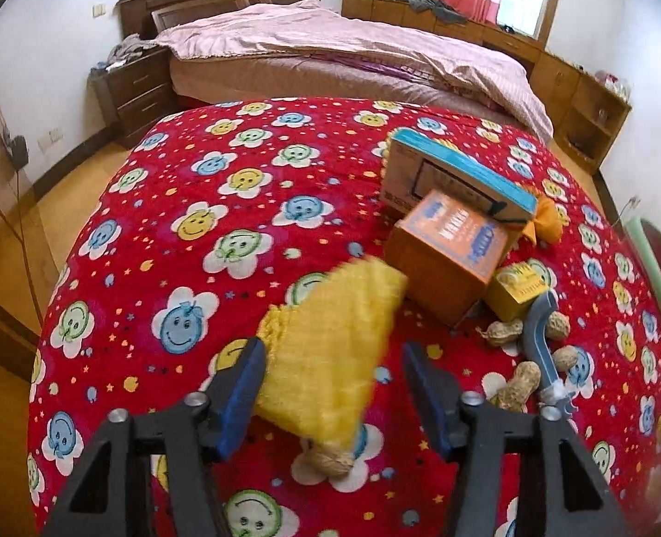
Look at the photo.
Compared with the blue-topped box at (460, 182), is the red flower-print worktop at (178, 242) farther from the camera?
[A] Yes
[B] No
A

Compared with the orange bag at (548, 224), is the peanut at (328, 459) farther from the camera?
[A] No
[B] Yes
A

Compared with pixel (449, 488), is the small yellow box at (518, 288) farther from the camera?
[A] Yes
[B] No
A

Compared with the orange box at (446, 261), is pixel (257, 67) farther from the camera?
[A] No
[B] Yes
B

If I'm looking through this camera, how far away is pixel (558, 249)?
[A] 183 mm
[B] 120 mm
A

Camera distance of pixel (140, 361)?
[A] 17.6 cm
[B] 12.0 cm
B

